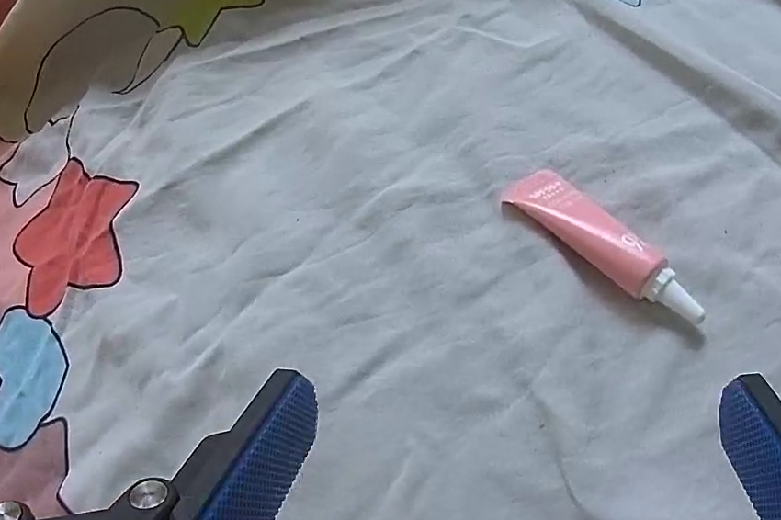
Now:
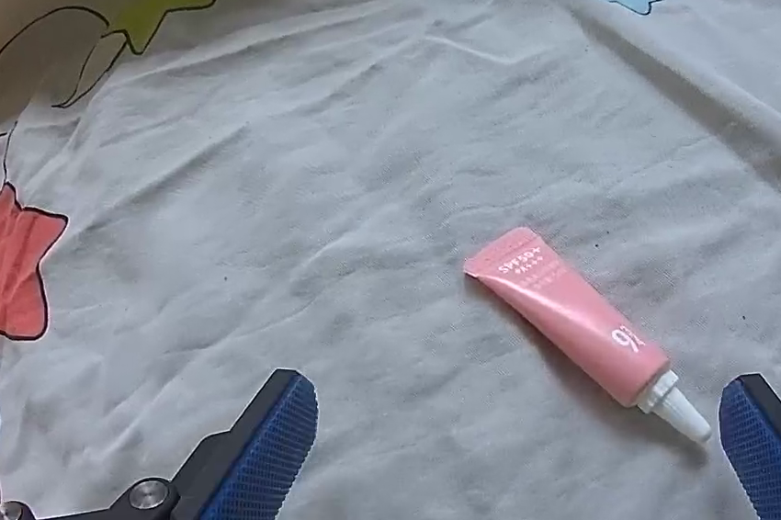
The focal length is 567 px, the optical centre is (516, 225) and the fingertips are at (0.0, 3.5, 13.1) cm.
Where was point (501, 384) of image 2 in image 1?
[535, 285]
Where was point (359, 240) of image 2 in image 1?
[413, 183]
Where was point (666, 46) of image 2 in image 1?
[655, 29]
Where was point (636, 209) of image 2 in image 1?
[635, 153]
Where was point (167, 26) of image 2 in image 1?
[222, 21]
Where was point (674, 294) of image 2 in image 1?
[669, 214]
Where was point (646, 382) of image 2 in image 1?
[650, 273]
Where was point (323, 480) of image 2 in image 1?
[388, 373]
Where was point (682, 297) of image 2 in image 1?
[675, 216]
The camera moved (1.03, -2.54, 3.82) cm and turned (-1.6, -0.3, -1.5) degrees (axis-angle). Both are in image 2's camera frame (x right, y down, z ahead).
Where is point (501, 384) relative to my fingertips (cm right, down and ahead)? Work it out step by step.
Same point in image 1: (535, 285)
Lens distortion: small
Without the rotation = (535, 285) rotated by (1.6, 0.3, 1.5) degrees = (537, 270)
Shift in y = 270 - 384 = -114 px
Pixels from centre = 270 - 225 = 45 px
Depth = (focal length * move down - pixels from centre * move ahead) / shift = (567 * (-2.54) - 45 * 3.82) / (-114) = (-1440.18 - 171.9) / (-114) = -1612.08 / (-114) = 14.1 cm
Right of the camera = (x - centre x) * depth / focal length = (501 - 516) * 14.1 / 567 = -0.4 cm
Down from the camera = (y - centre y) * depth / focal length = (384 - 225) * 14.1 / 567 = 4.0 cm
From the fingertips = (right, down, depth) - fingertips = (-0.4, 4.0, 14.1) - (0.0, 3.5, 13.1) = (-0.4, 0.5, 1.0) cm
Between the fingers? maybe
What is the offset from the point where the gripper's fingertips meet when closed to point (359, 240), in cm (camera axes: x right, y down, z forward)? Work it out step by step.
Same point in image 1: (413, 183)
Lens distortion: small
Without the rotation = (413, 183) rotated by (1.6, 0.3, 1.5) degrees = (417, 164)
Shift in y = 164 - 240 = -76 px
Pixels from centre = 164 - 225 = -61 px
Depth = (focal length * move down - pixels from centre * move ahead) / shift = (567 * (-2.54) - (-61) * 3.82) / (-76) = (-1440.18 - (-233.02)) / (-76) = -1207.16 / (-76) = 15.9 cm
Right of the camera = (x - centre x) * depth / focal length = (359 - 516) * 15.9 / 567 = -4.4 cm
Down from the camera = (y - centre y) * depth / focal length = (240 - 225) * 15.9 / 567 = 0.4 cm
From the fingertips = (right, down, depth) - fingertips = (-4.4, 0.4, 15.9) - (0.0, 3.5, 13.1) = (-4.4, -3.1, 2.8) cm
Between the fingers? no
